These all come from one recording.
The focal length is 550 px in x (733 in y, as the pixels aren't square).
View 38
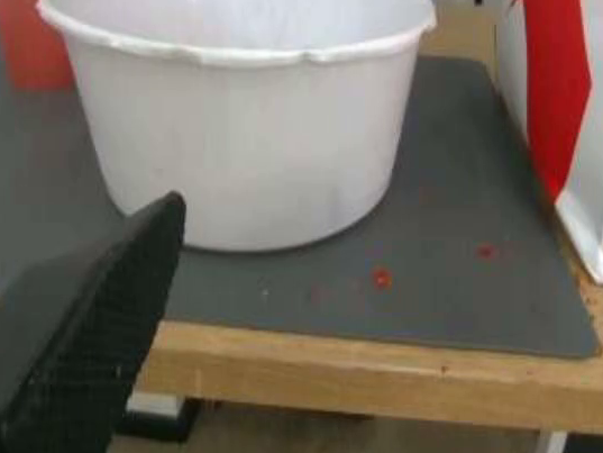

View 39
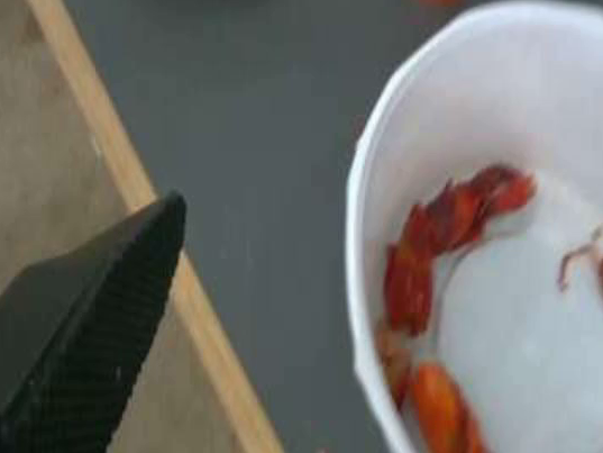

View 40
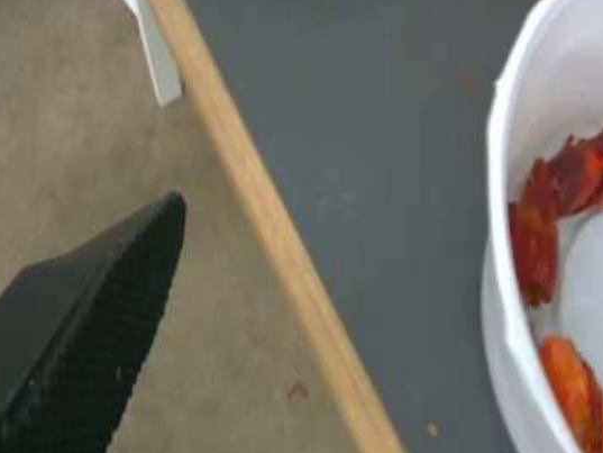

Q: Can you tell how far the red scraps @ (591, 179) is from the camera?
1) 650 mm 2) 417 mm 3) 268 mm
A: 3)
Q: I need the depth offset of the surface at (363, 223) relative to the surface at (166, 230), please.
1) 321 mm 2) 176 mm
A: 2)
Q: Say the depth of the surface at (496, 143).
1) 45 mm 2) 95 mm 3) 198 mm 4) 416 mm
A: 3)
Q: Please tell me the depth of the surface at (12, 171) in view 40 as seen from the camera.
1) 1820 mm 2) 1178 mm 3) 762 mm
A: 2)
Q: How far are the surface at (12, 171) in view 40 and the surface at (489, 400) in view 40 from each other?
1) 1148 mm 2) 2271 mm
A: 1)
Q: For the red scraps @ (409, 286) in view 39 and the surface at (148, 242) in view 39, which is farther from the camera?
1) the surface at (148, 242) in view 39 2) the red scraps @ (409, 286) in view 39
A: 2)
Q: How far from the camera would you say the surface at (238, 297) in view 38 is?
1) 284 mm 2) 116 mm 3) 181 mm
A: 1)
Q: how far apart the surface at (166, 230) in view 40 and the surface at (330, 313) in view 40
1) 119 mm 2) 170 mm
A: 2)
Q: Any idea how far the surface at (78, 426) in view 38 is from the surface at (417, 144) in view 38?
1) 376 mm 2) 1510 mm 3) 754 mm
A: 1)
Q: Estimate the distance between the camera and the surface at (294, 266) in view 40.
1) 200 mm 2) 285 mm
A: 2)
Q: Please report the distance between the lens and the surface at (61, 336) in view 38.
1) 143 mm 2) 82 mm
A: 2)
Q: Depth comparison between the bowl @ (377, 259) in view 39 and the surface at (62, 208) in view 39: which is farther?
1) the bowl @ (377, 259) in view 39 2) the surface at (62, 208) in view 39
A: 2)
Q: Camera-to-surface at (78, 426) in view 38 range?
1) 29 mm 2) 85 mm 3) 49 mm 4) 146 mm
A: 2)
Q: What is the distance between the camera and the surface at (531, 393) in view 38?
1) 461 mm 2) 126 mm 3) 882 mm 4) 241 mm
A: 4)
